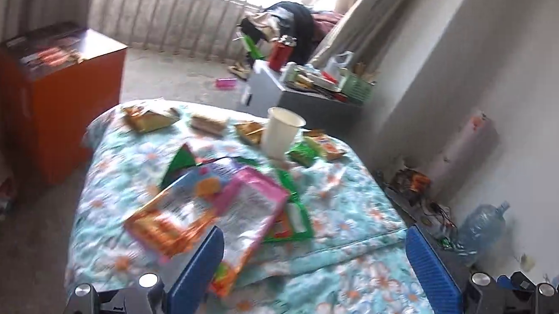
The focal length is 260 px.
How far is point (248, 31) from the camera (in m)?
1.60
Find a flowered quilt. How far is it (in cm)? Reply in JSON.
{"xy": [348, 313], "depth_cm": 31.5}
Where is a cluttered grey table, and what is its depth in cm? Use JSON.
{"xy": [310, 91], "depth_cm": 124.1}
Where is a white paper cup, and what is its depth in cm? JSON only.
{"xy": [282, 135], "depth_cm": 47.2}
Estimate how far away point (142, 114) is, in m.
0.37
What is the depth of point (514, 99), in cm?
136.5
